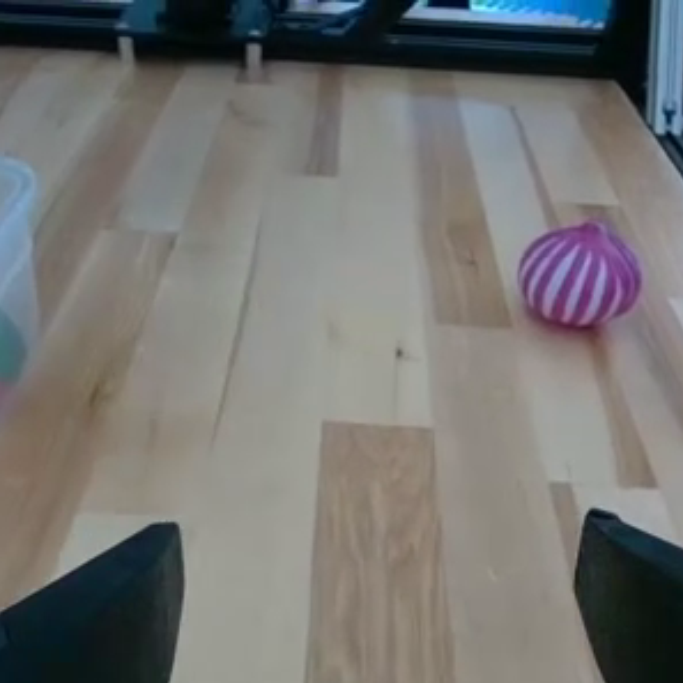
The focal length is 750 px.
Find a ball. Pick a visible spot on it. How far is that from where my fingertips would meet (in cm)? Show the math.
Where the fingertips would meet: pixel (375, 553), depth ≈ 11.0 cm
Ball: pixel (578, 265), depth ≈ 34.4 cm
Ahead = object depth - fingertip depth = 34.4 - 11.0 = 23.4 cm
Right of the fingertips ≈ 11.6 cm
Down from the fingertips ≈ -9.2 cm
Distance = √(ahead² + right² + down²) = √(23.4² + 11.6² + (-9.2)²) = 27.7 cm
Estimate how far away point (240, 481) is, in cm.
28.9
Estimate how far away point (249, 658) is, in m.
0.235
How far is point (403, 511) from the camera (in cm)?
28.1
